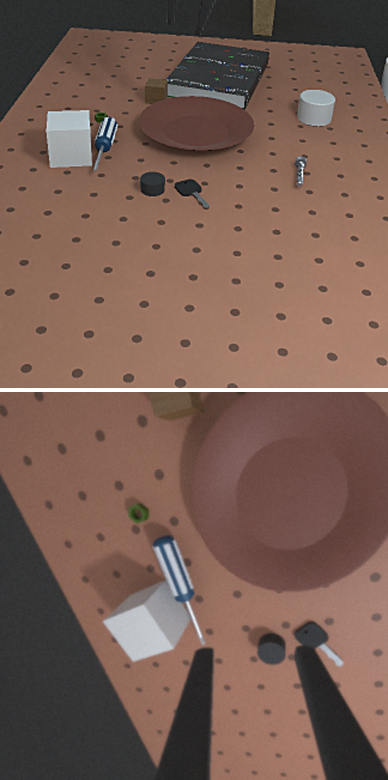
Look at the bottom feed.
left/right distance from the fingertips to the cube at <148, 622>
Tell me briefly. Approximately 80 mm to the left.
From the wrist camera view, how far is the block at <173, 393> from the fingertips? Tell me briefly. Looks like 179 mm.
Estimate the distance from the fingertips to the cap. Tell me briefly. The cap is 181 mm away.
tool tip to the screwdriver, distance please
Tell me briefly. About 165 mm.
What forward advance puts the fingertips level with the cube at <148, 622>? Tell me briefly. Approx. 110 mm.
